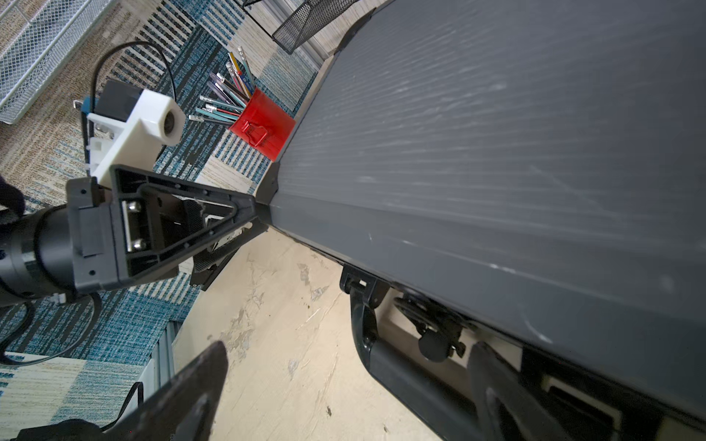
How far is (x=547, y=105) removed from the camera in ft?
0.26

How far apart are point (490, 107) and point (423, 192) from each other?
3.8cm

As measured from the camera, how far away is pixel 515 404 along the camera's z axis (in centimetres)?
6.9

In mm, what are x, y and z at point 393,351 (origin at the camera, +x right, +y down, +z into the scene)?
(31, 85, 170)

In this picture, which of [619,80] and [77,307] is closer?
[619,80]

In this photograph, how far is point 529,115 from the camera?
81 mm

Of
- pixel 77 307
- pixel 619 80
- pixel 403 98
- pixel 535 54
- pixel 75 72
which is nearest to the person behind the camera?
pixel 619 80

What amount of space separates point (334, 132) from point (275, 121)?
320 mm

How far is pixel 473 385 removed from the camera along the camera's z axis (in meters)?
0.09

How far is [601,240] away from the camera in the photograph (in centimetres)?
5.7

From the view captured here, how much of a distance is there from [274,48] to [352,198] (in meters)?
0.66

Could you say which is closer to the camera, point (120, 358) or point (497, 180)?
point (497, 180)

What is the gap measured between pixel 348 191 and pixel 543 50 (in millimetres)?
92

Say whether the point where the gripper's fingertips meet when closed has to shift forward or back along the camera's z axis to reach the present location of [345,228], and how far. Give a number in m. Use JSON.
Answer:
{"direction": "forward", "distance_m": 0.025}

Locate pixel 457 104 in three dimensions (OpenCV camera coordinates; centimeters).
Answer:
(4.5, -4.5, 10.5)

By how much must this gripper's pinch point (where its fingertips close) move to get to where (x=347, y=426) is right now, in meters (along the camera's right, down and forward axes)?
(-0.002, 0.094, 0.090)

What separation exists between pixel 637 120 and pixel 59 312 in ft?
2.52

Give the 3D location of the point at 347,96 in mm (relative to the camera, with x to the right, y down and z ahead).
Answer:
(-1, -87, 189)

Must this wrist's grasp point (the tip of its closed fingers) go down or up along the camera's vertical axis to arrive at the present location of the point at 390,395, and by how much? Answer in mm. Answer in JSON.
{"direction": "down", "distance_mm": 66}

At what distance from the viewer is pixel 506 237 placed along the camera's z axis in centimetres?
7.1

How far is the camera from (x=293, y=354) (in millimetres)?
256

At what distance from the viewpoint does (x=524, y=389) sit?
7.0cm

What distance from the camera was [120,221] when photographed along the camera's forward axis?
0.14 m

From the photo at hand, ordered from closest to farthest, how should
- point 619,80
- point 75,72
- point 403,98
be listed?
point 619,80, point 403,98, point 75,72

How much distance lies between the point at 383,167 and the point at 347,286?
0.10 meters

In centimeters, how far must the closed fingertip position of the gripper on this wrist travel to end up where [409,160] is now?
8.0

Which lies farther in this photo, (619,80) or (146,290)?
(146,290)
